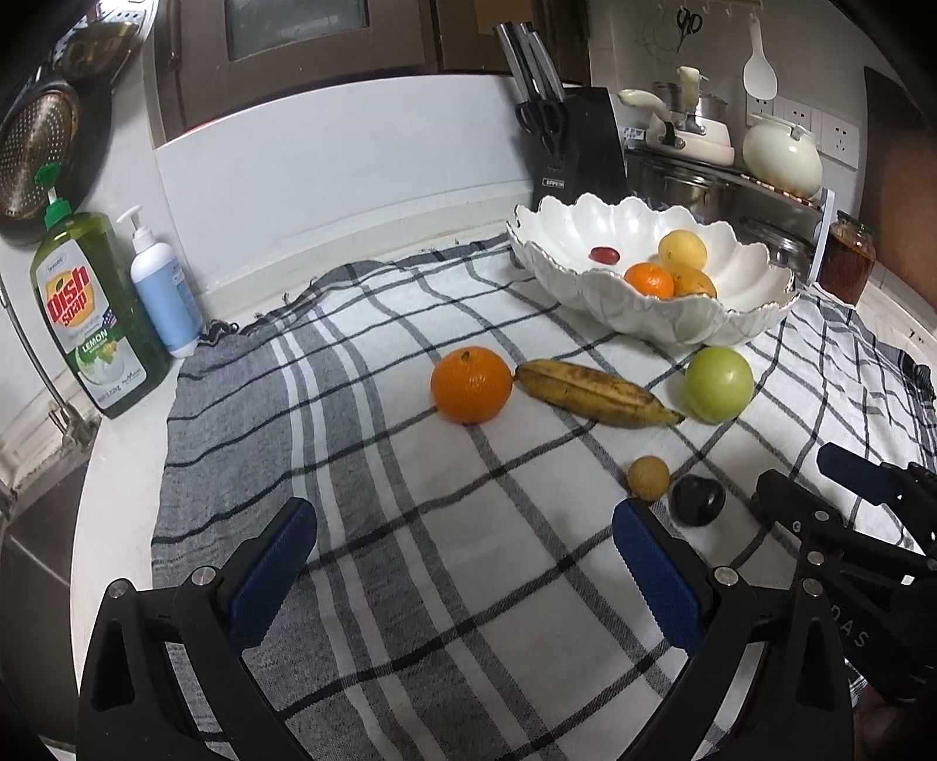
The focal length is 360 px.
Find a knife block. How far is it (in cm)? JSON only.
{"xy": [577, 143], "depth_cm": 38.7}
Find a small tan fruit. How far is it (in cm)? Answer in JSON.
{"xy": [648, 477], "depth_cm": 15.8}
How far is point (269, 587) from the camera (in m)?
0.071
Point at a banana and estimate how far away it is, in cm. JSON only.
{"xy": [597, 393], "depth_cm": 19.5}
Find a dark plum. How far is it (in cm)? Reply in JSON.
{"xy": [698, 500], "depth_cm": 14.1}
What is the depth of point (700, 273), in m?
0.265
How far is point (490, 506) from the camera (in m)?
0.175
